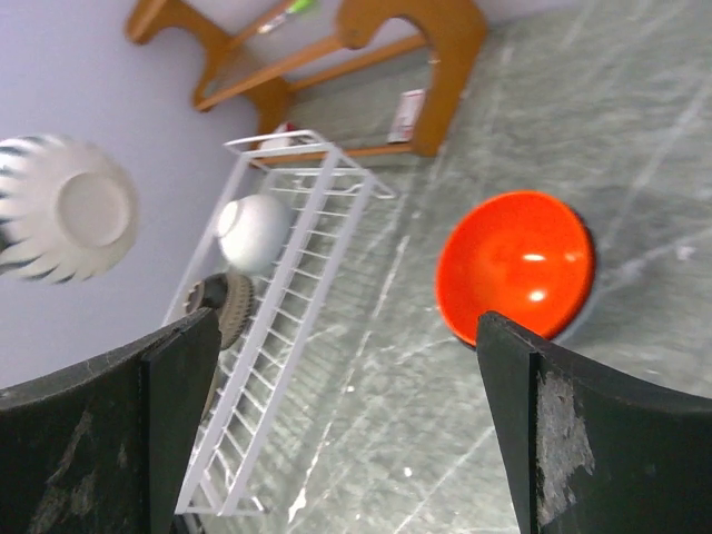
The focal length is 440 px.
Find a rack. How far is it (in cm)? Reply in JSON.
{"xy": [451, 27], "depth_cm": 48.3}
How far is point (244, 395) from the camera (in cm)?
60.2
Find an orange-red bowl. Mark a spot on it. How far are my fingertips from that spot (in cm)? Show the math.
Where the fingertips would meet: at (355, 313), depth ≈ 14.9 cm
Orange-red bowl: at (517, 258), depth ≈ 32.6 cm
Forward = object depth − fingertip depth = 32.6 − 14.9 = 17.7 cm
Right of the fingertips ≈ 11.8 cm
Down from the fingertips ≈ -2.1 cm
Straight-line distance = √(forward² + right² + down²) = √(17.7² + 11.8² + (-2.1)²) = 21.4 cm
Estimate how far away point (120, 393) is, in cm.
8.5
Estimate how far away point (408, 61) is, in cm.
62.0
